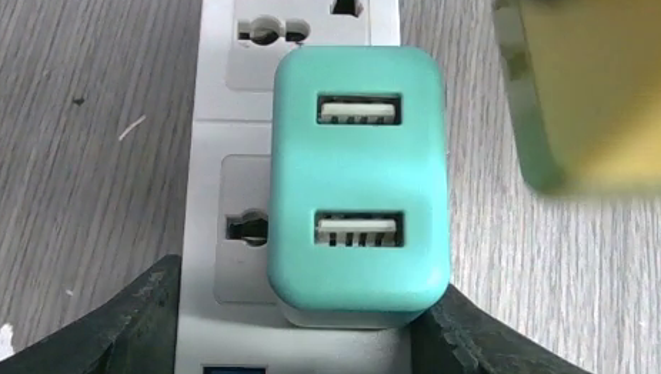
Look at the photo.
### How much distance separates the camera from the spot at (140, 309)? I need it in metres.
Around 0.11 metres.

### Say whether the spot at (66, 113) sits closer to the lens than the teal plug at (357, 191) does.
No.

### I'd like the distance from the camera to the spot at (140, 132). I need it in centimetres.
Around 17 centimetres.

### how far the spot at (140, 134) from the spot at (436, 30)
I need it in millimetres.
Around 96 millimetres.

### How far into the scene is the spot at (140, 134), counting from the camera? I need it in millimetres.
Around 168 millimetres.

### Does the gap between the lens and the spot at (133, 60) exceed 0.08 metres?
Yes.

